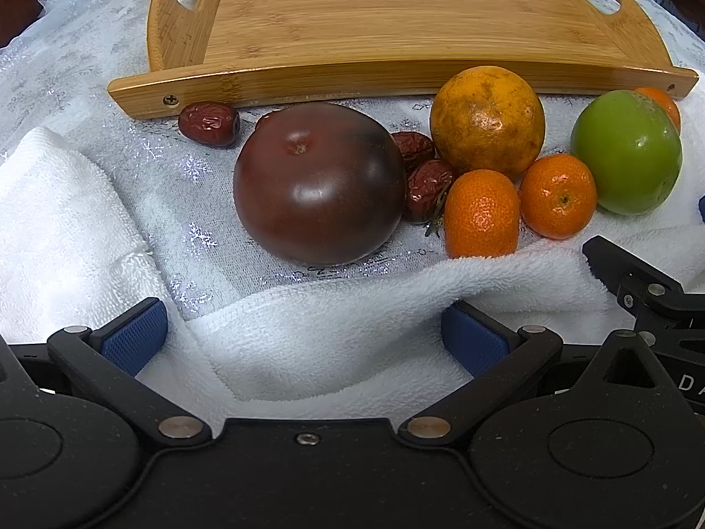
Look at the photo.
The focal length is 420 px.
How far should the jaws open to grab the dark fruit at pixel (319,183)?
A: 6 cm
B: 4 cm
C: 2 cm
A: 6 cm
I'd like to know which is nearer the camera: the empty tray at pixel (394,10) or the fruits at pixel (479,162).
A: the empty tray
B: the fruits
B: the fruits
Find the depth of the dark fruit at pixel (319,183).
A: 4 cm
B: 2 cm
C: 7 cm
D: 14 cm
D: 14 cm
